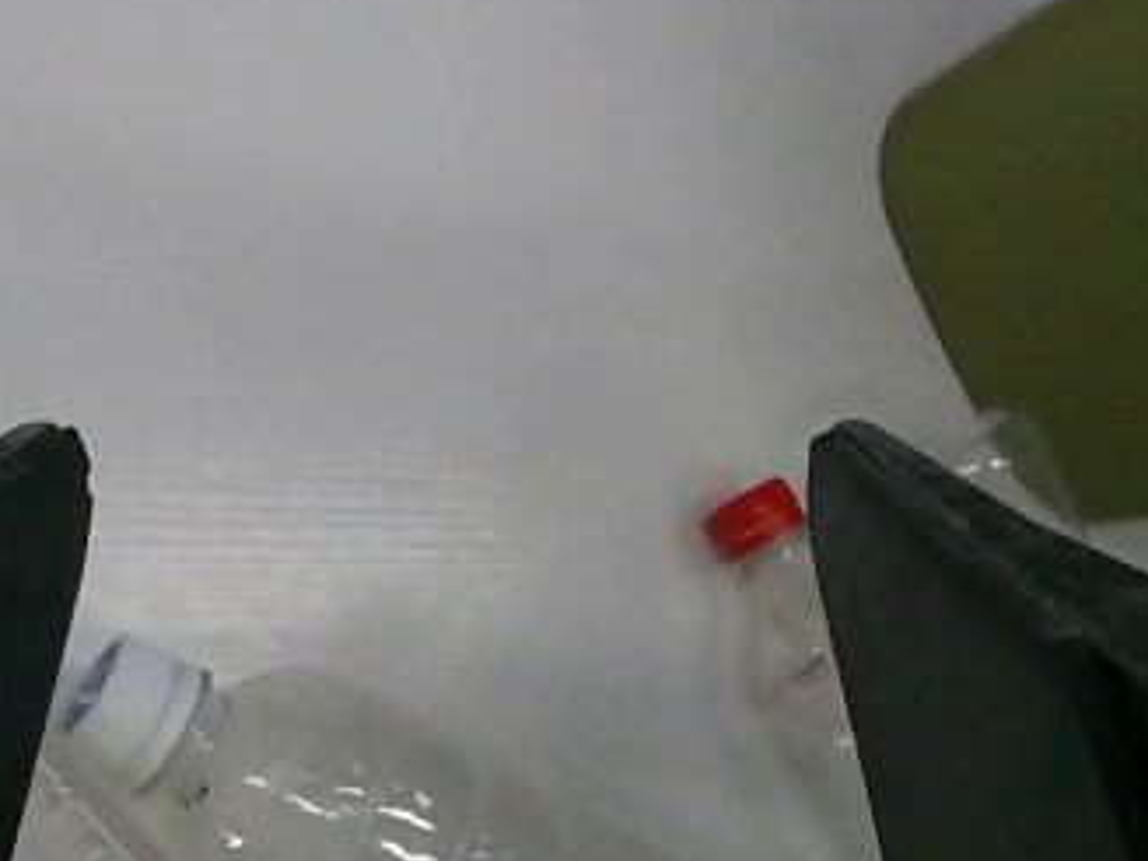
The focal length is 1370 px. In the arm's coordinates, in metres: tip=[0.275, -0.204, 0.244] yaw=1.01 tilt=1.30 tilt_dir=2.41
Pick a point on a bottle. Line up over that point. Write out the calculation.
Bottle: pixel (348, 834)
Going straight down, the gripper lands at: (5, 658)
Error right in the image ≈ 0.089 m
Error up in the image ≈ -0.042 m
Image right, in the arm's axes = (cos(yaw), sin(yaw)) = (cos(1.01), sin(1.01)) = (0.532, 0.847)
Image up, in the arm's axes = (-sin(yaw), cos(yaw)) = (-0.847, 0.532)
Move = error right × image right + error up × image up = 0.089 × (0.532, 0.847) + (-0.042) × (-0.847, 0.532) = (0.083, 0.053) m
Target = tip + move = (0.275, -0.204) + (0.083, 0.053) = (0.358, -0.151) m
Length of the move = √(0.083² + 0.053²) = 0.098 m
Lined up before the move (within 0.02 m)? 0.098 ≥ 0.02, so no
